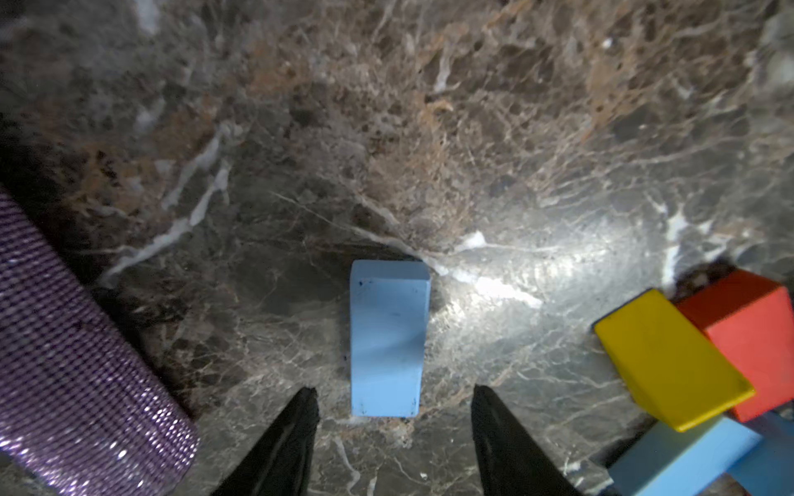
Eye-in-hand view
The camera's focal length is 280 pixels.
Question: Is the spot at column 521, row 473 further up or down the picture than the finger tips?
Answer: Down.

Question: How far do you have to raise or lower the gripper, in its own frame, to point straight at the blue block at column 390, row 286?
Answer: 3.1 centimetres up.

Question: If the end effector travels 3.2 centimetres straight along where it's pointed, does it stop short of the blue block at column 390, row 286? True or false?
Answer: False.

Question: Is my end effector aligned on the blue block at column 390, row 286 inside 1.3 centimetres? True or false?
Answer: False.

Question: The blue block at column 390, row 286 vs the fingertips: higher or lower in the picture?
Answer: Higher.

